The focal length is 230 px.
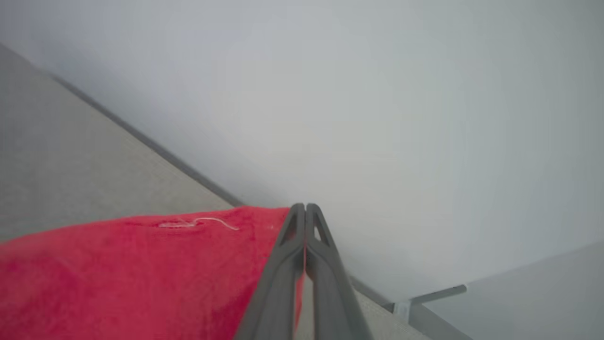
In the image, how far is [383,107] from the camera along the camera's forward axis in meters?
0.246

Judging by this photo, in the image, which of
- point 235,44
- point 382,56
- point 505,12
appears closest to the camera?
point 505,12

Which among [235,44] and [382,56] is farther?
[235,44]

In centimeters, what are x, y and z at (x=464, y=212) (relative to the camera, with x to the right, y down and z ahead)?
(20.1, 5.2, 28.4)

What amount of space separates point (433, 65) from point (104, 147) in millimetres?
370

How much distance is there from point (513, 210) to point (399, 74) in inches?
8.04

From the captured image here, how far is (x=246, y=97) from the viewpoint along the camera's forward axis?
318 mm

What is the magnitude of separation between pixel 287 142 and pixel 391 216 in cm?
18.4

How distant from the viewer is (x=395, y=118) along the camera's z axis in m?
0.247

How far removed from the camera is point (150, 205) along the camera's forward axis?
25.9 centimetres

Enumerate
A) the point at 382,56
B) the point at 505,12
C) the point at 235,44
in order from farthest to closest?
the point at 235,44
the point at 382,56
the point at 505,12

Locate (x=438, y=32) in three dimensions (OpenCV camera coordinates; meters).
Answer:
(0.112, -0.113, 0.188)

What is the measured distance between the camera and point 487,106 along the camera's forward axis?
0.206m

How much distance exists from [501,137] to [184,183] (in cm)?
35.5

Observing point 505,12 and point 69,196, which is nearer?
point 505,12

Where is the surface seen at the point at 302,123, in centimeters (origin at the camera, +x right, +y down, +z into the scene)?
(0.2, -5.9, 30.1)

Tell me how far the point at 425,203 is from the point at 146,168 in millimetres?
354

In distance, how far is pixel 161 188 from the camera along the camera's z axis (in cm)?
27.8

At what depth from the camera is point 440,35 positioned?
0.617ft

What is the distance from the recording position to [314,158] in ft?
1.077

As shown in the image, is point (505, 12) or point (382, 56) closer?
point (505, 12)

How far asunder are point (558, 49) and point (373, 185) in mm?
211

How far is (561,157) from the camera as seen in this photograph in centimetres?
20.6
